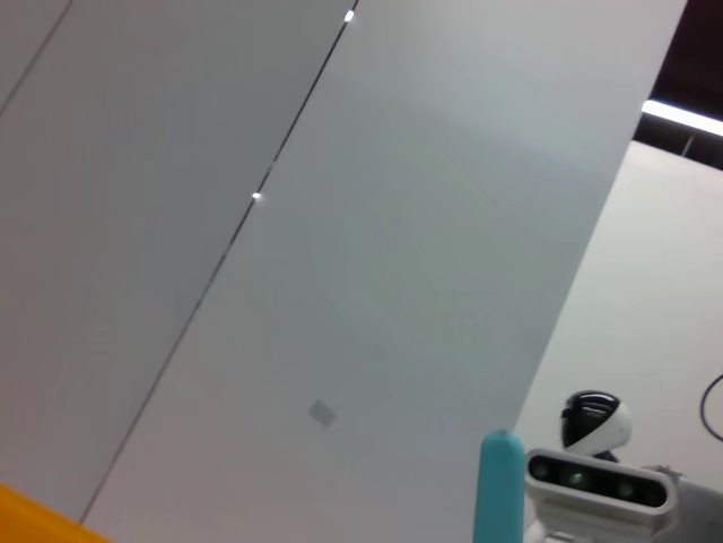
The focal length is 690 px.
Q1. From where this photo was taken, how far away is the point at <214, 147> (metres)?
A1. approx. 0.742 metres

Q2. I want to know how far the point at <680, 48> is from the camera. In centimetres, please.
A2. approx. 369.6 centimetres

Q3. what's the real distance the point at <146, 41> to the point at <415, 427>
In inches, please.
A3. approx. 19.1 inches

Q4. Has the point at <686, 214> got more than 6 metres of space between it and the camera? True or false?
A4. false

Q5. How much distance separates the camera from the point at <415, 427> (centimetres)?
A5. approx. 78.0 centimetres

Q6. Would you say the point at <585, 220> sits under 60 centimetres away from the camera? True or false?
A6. false

